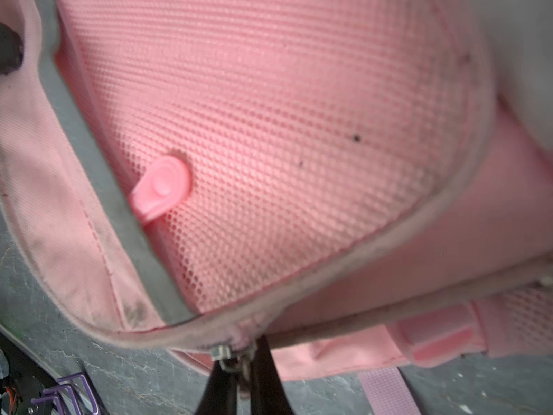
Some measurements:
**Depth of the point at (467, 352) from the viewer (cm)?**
14.2 centimeters

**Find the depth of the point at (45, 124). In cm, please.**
8.3 centimeters

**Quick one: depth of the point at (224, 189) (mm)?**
66 millimeters

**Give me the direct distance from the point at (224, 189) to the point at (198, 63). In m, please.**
0.037 meters

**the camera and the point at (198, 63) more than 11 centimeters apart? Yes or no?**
no

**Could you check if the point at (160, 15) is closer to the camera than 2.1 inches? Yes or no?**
no

